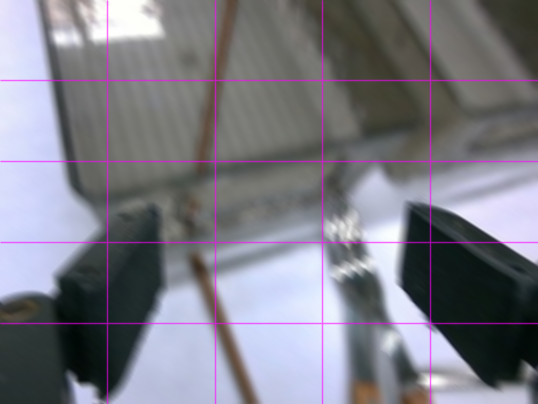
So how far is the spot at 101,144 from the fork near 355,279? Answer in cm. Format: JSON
{"result_cm": 17.0}
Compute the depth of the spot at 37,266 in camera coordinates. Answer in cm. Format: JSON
{"result_cm": 18.2}
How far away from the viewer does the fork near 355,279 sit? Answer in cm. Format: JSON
{"result_cm": 21.3}
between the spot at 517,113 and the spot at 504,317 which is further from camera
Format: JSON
{"result": "spot at 517,113"}
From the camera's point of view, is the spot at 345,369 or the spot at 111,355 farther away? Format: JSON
{"result": "spot at 345,369"}
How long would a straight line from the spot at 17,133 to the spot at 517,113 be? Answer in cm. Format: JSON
{"result_cm": 27.7}
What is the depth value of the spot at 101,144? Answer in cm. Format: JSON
{"result_cm": 21.4}
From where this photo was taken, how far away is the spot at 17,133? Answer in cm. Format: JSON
{"result_cm": 21.0}
